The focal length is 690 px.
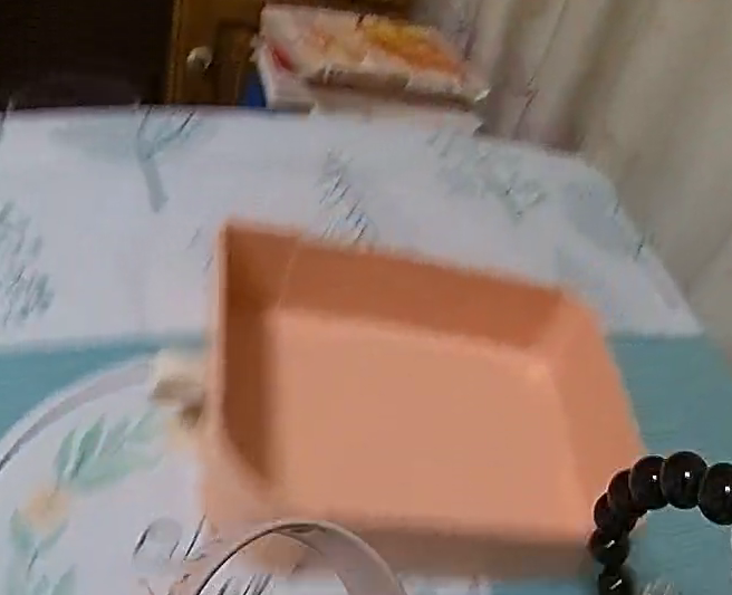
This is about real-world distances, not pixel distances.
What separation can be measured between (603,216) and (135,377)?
1.194 ft

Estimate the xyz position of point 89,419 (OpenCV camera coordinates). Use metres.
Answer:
(-0.108, 0.046, 0.250)

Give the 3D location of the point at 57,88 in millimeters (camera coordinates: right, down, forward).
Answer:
(-544, -427, 1181)

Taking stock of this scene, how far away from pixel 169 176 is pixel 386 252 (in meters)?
0.142

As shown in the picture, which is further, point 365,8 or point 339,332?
point 365,8

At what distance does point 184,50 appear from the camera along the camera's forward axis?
0.983 metres

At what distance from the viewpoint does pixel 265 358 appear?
29.3 centimetres

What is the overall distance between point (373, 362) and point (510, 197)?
20.3cm

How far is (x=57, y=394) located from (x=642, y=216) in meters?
0.590

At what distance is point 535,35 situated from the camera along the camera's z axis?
2.801 ft

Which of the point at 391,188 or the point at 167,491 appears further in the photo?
the point at 391,188

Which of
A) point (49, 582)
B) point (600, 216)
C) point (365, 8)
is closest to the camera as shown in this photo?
point (49, 582)

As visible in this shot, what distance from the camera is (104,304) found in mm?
294

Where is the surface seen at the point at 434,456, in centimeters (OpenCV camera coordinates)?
(3.0, 6.5, 28.7)

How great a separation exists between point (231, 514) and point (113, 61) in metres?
0.996

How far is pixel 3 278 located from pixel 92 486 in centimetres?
12.0

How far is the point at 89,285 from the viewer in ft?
0.984

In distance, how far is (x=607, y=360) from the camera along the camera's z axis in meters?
0.302

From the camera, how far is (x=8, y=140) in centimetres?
36.4

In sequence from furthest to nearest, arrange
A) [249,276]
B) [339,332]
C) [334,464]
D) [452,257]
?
[452,257]
[339,332]
[249,276]
[334,464]

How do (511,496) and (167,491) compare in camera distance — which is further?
(511,496)

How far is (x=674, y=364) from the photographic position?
0.400 meters

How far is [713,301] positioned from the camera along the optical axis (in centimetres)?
50.7
